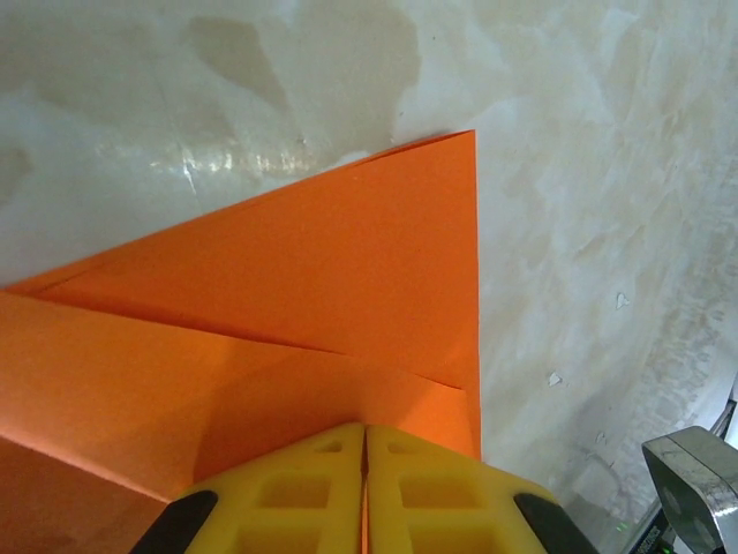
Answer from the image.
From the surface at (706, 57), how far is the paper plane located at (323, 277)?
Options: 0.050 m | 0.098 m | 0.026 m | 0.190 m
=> 0.190 m
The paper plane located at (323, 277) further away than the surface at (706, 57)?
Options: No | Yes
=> No
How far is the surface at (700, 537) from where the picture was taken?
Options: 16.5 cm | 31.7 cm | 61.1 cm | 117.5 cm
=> 16.5 cm
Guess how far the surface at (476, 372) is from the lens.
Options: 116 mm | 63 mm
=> 116 mm
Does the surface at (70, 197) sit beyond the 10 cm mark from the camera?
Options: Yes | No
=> No
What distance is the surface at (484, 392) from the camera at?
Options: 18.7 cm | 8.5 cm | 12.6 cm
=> 12.6 cm
